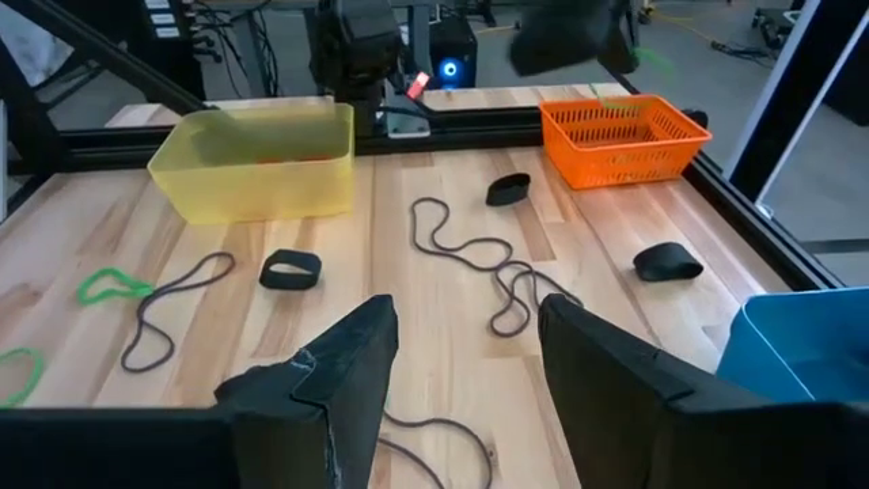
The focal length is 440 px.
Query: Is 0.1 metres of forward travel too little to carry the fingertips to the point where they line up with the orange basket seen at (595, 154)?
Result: Yes.
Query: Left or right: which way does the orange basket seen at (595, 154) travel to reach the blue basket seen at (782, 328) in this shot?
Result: right
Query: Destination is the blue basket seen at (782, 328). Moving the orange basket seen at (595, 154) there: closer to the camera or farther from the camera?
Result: closer
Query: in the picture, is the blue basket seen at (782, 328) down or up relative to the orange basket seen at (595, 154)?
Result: down
